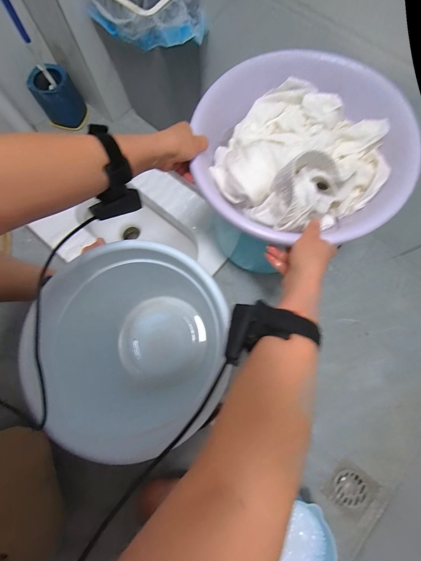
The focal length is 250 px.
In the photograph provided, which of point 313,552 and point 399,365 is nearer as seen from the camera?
point 313,552

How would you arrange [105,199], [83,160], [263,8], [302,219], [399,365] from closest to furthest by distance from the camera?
[83,160] → [105,199] → [302,219] → [263,8] → [399,365]

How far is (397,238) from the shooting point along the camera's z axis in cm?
68.7

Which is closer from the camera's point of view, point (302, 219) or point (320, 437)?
point (302, 219)

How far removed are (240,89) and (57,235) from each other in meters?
0.68

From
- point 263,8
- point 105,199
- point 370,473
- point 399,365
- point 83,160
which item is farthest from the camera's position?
point 399,365

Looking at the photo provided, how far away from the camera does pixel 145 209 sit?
81.3cm

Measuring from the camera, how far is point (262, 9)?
18.23 inches

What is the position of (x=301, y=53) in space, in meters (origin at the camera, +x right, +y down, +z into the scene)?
(0.156, -0.392, 0.424)

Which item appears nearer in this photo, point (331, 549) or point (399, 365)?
point (331, 549)

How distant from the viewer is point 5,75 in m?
0.85

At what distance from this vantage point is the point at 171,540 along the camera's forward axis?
15.1cm

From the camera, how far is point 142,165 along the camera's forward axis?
336 millimetres

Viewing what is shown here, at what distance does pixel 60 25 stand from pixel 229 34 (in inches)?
24.14

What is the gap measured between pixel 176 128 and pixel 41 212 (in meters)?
0.22

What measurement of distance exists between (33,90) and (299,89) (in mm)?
766

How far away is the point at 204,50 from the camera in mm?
612

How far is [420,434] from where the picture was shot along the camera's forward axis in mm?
575

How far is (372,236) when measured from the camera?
701 mm

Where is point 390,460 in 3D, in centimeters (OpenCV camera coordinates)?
(41.5, 41.6, 56.9)

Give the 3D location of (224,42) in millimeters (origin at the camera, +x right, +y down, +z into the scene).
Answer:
(32, -537, 554)

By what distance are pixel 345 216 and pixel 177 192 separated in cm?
50.0

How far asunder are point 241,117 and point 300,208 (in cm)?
23.8
